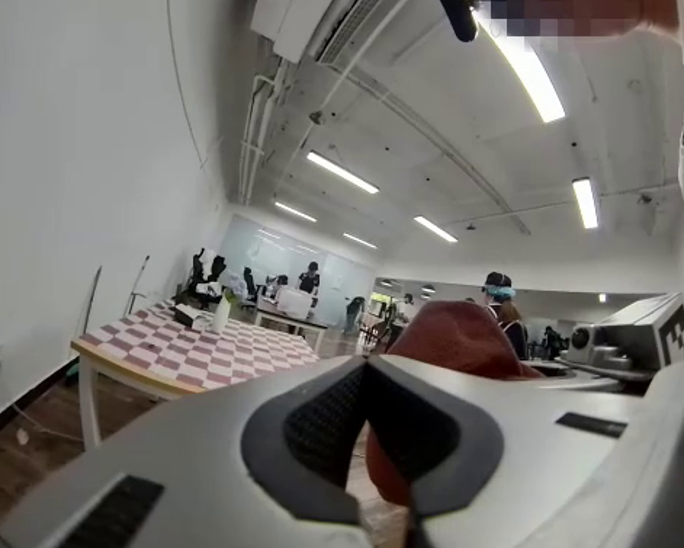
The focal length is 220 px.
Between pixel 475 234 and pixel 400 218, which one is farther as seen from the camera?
pixel 400 218

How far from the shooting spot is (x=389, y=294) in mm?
5491

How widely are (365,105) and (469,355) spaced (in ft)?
10.428

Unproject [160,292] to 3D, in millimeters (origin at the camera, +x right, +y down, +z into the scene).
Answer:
(-2601, 333, 2683)

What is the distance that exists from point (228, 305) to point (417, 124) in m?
2.588

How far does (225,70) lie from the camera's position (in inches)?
55.61

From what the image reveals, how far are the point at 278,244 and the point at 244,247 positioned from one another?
0.859 meters

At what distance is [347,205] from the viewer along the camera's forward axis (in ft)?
18.558

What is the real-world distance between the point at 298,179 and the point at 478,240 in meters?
4.544

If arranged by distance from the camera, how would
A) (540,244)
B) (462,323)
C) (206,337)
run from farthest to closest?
(540,244)
(206,337)
(462,323)

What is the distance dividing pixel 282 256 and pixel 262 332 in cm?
423.0

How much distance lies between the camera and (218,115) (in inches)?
75.84

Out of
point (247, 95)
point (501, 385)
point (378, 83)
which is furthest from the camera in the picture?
point (247, 95)

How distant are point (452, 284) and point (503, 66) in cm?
427.6

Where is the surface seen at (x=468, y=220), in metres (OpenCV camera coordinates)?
(2.457, -1.007, 3.780)

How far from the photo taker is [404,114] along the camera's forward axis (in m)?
2.020

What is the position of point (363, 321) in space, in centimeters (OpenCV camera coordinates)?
(52.9, 118.5, 534.3)

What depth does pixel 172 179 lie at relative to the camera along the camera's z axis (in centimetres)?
173.6

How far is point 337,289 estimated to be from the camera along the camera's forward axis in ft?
18.041

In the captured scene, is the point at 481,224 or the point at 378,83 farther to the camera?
the point at 481,224

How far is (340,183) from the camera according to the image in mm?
4684

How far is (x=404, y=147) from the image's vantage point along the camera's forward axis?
288.5 centimetres

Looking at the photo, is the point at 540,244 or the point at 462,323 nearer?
the point at 462,323
